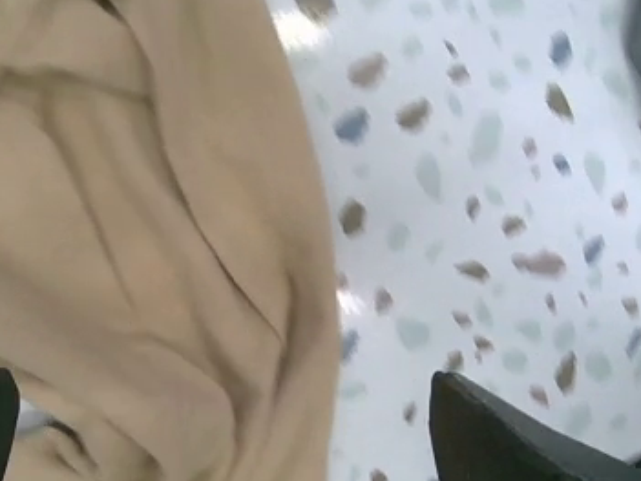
[request] How far are the pincers' tips from the tan cloth located at 63,172? Use centimetres.
[reply] 16.9
